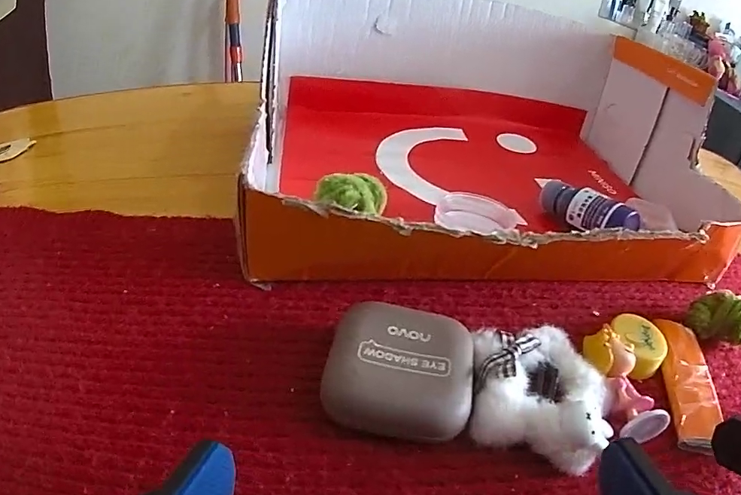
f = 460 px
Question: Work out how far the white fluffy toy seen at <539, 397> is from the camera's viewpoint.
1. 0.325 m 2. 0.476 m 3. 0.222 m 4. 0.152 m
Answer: 4.

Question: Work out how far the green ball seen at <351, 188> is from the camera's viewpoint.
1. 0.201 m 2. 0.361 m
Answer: 1.

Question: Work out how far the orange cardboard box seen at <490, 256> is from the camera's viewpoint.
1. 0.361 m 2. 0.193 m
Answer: 2.

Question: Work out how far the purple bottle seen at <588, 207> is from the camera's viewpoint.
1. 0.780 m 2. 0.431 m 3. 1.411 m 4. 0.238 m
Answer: 4.

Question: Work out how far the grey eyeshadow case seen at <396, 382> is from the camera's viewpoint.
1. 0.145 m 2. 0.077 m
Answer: 1.

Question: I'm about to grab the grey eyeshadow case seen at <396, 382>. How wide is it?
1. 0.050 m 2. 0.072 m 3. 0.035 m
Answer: 1.

